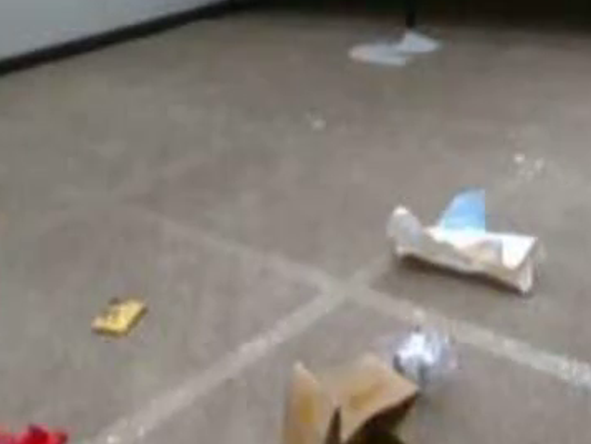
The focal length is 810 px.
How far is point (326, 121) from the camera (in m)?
1.980
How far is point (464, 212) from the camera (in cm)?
133.5
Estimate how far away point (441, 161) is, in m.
1.654
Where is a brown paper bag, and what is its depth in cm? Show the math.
Position in the image: (343, 439)
Edge pixels: (282, 434), (403, 437)
Span in pixels = sqrt((403 - 282)**2 + (437 - 434)**2) = 121 px
Actual span ~ 13.3 cm
Depth = focal length * actual span / span in pixels = 810 * 13.3 / 121 = 89.0 cm
